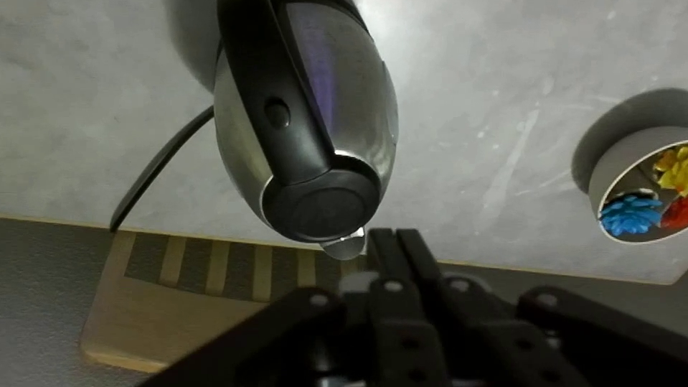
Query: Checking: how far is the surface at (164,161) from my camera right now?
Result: around 0.580 m
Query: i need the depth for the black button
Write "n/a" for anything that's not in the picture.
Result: around 0.314 m
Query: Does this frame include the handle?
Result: yes
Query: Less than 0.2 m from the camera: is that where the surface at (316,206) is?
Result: no
